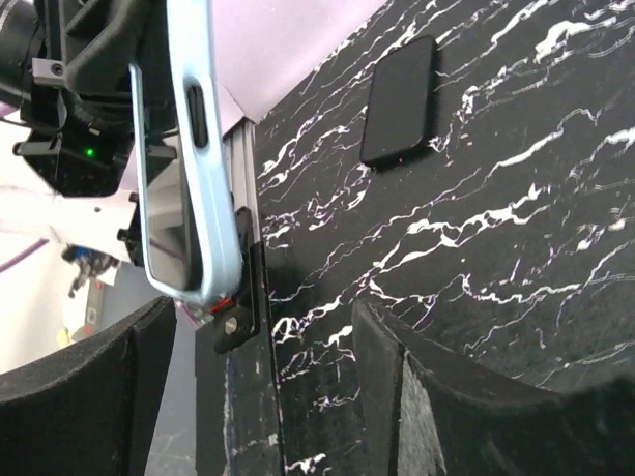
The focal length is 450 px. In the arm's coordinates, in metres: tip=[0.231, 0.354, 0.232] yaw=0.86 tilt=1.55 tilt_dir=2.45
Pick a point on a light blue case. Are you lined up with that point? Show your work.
Light blue case: pixel (198, 170)
Spot straight below the gripper: (262, 306)
Error right in the image ~ 0.020 m (as if seen from straight overhead; perspective puts the point's pixel left of the landing spot)
Error up in the image ~ 0.016 m
Image right, in the arm's axes = (cos(yaw), sin(yaw)) = (cos(0.86), sin(0.86)) = (0.652, 0.758)
Image up, in the arm's axes = (-sin(yaw), cos(yaw)) = (-0.758, 0.652)
Move = error right * image right + error up * image up = 0.020 * (0.652, 0.758) + 0.016 * (-0.758, 0.652) = (0.001, 0.026) m
Goal = tip + move = (0.231, 0.354) + (0.001, 0.026) = (0.232, 0.380) m
Length of the move = sqrt(0.001**2 + 0.026**2) = 0.026 m
Lined up (within 0.02 m)? 0.026 >= 0.02, so no
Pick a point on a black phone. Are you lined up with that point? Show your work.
Black phone: pixel (399, 121)
Spot straight below the gripper: (262, 306)
Error right in the image ~ -0.009 m (as if seen from straight overhead; perspective puts the point's pixel right of the landing spot)
Error up in the image ~ 0.303 m
Image right, in the arm's axes = (cos(yaw), sin(yaw)) = (cos(0.86), sin(0.86)) = (0.652, 0.758)
Image up, in the arm's axes = (-sin(yaw), cos(yaw)) = (-0.758, 0.652)
Move = error right * image right + error up * image up = -0.009 * (0.652, 0.758) + 0.303 * (-0.758, 0.652) = (-0.236, 0.191) m
Goal = tip + move = (0.231, 0.354) + (-0.236, 0.191) = (-0.005, 0.545) m
Length of the move = sqrt((-0.236)**2 + 0.191**2) = 0.304 m
Lined up (within 0.02 m)? 0.304 >= 0.02, so no
